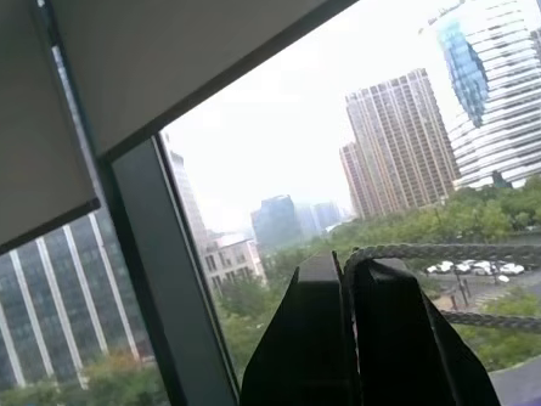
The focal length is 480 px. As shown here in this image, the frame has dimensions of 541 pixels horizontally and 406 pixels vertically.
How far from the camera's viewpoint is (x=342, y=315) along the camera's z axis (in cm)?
7.0

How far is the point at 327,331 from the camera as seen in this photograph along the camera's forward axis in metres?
0.067

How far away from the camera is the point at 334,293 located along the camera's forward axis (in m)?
0.076

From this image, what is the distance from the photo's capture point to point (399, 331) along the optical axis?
0.066 metres

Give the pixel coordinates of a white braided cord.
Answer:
(518, 255)

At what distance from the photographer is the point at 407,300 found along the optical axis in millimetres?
70

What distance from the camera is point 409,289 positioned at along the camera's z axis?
0.072m

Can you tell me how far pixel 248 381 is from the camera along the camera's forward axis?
73mm
